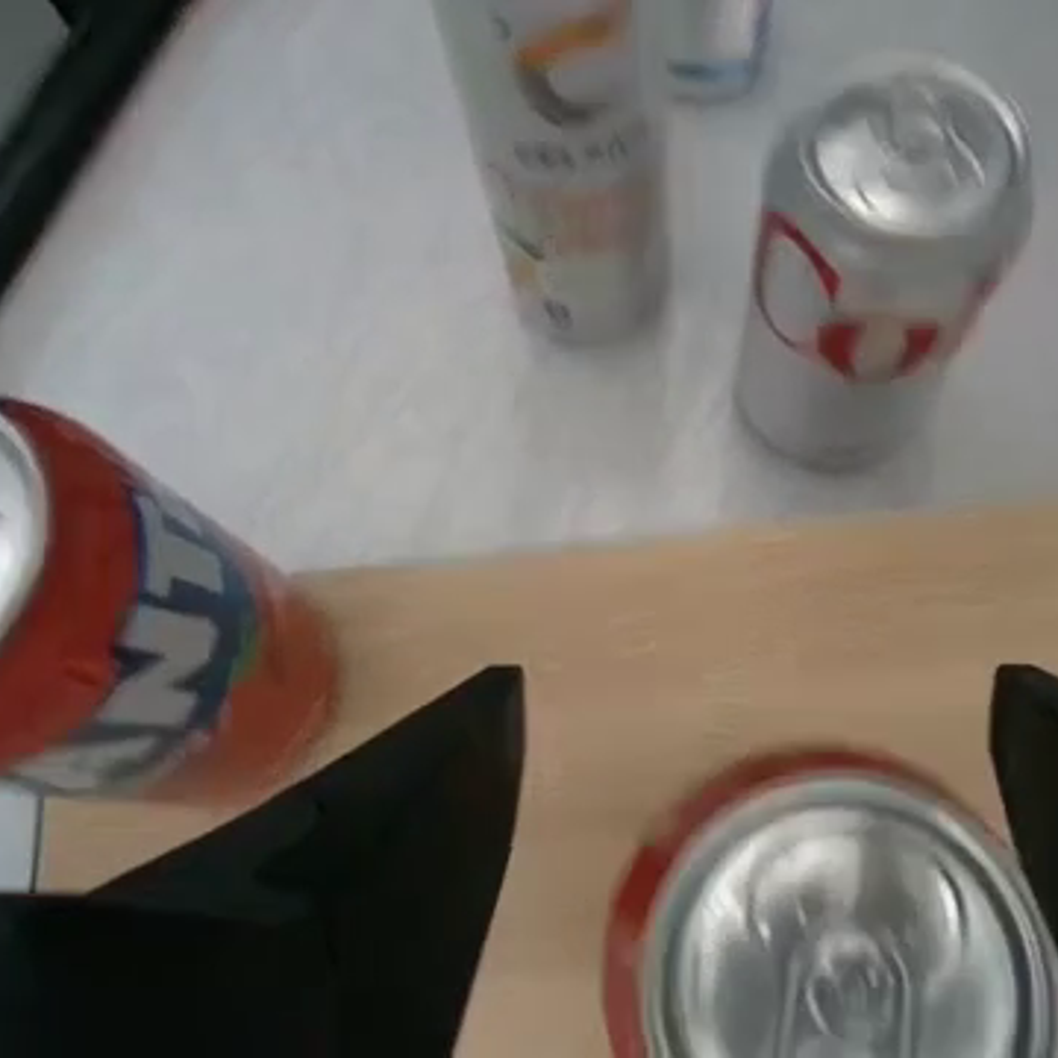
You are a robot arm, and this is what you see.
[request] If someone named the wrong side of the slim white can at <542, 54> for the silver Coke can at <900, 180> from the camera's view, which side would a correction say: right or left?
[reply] right
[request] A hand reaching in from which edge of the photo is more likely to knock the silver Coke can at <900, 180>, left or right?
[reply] right
